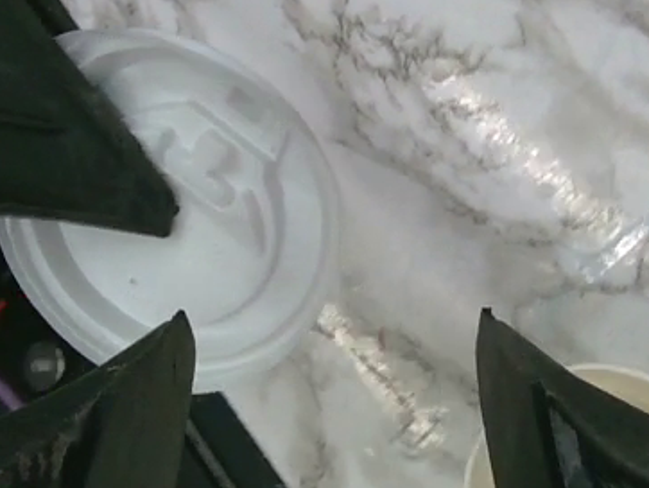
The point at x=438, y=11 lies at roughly 382mm from the camera.
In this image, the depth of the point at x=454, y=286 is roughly 358mm.
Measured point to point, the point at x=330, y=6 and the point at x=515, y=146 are 140mm apart.
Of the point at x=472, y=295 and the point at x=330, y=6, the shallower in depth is the point at x=472, y=295.
